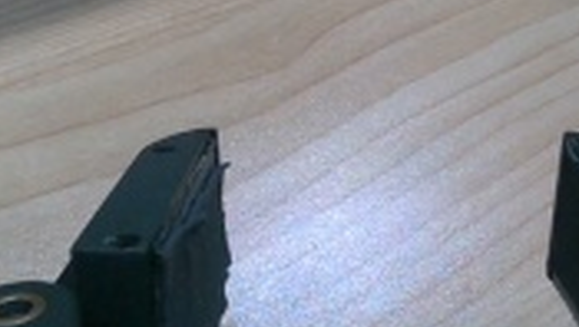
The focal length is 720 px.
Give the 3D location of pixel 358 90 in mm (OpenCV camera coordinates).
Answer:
(16, -16, 164)

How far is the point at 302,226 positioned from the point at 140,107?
43 mm

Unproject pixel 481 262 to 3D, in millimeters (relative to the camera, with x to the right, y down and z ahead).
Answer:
(40, 21, 145)

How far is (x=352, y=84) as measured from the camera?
16.5 centimetres

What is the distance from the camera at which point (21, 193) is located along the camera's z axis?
140 millimetres

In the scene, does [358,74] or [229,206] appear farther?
[358,74]

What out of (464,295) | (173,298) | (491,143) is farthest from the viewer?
(491,143)

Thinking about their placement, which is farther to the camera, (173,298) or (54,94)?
(54,94)

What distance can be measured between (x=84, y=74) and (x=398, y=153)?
69 millimetres

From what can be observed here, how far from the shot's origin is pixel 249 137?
15.4 centimetres

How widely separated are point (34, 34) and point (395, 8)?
84 mm

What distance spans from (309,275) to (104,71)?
62 millimetres

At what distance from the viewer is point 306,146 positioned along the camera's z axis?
0.15 metres

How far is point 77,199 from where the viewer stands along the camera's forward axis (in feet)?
0.46

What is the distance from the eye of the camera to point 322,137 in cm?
15.6

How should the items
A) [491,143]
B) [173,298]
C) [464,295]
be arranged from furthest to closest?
[491,143] → [464,295] → [173,298]

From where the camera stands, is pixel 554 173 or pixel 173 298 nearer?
pixel 173 298

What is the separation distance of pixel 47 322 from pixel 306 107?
96mm

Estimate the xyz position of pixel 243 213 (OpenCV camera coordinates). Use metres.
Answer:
(-0.009, 0.010, 0.144)

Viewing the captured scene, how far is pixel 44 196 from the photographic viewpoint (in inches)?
5.53

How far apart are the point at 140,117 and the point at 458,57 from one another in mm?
76

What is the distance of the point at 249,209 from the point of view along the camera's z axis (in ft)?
0.47

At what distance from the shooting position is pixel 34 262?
0.13 m
